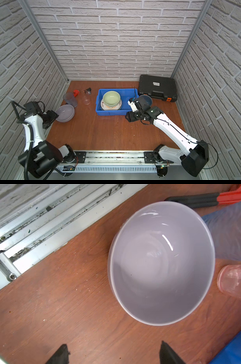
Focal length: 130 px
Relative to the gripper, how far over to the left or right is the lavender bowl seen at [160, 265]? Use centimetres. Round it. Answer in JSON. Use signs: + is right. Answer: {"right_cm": 9}
